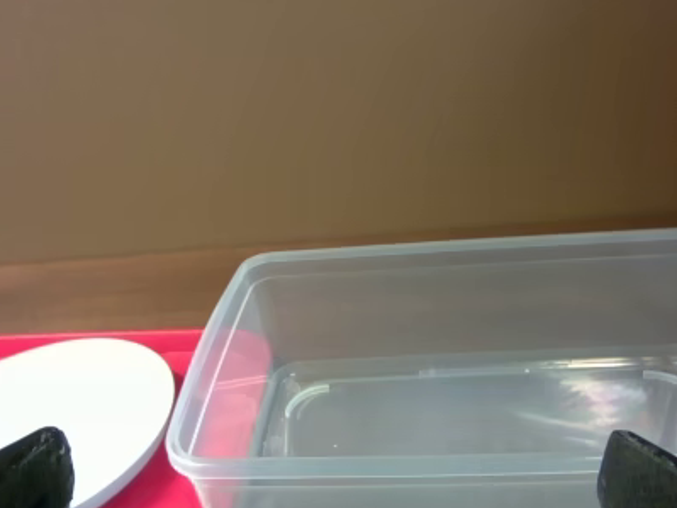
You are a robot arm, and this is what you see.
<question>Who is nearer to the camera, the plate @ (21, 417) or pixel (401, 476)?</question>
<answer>Pixel (401, 476), it seems.</answer>
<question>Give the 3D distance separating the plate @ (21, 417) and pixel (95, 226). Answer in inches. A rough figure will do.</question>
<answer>Approximately 11 in.</answer>
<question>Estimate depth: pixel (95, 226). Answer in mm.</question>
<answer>About 625 mm.</answer>
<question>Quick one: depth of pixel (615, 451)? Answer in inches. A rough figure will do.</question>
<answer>4 in.</answer>
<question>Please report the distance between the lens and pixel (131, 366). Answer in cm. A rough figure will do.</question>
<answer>It's 40 cm away.</answer>
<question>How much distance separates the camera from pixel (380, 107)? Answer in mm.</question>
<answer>Depth: 561 mm.</answer>
